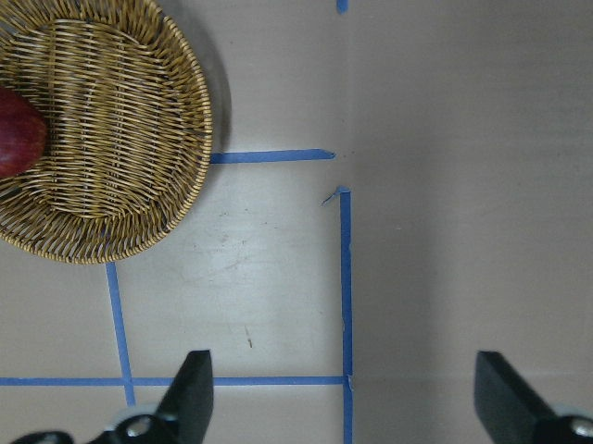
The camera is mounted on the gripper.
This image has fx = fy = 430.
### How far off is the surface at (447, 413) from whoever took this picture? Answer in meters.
0.466 m

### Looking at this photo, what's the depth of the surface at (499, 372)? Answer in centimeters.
12.6 cm

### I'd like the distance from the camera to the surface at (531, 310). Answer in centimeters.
43.2 cm

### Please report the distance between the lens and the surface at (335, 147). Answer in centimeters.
39.9 cm

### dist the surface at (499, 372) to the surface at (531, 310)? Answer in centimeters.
35.3 cm

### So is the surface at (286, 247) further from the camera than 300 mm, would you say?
Yes

